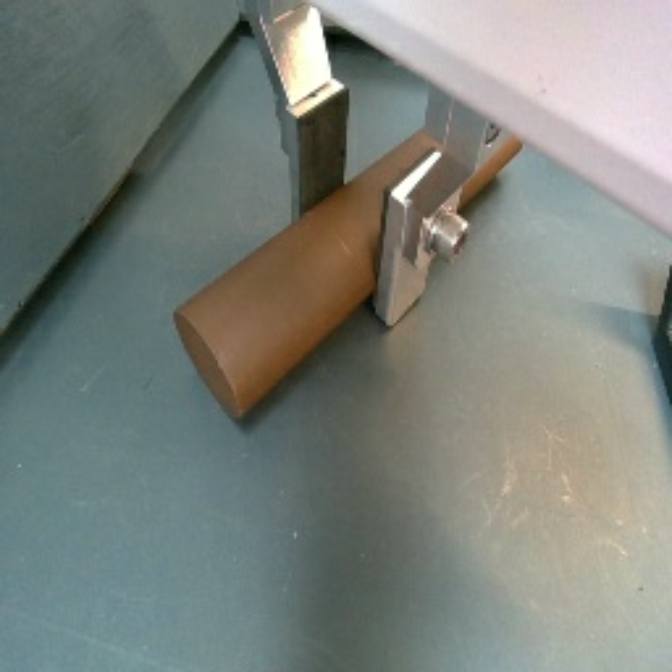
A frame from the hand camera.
What depth does the camera see pixel (x=227, y=353) at?

I'd estimate 0.116 m.

How far apart, point to point, are pixel (x=290, y=489) and pixel (x=227, y=353)?

The distance is about 0.033 m.

Measure how much further back pixel (x=355, y=213) is relative to pixel (x=17, y=458).

Approximately 0.031 m.

Distance of pixel (x=290, y=489) from the lens?

Depth: 0.111 m.

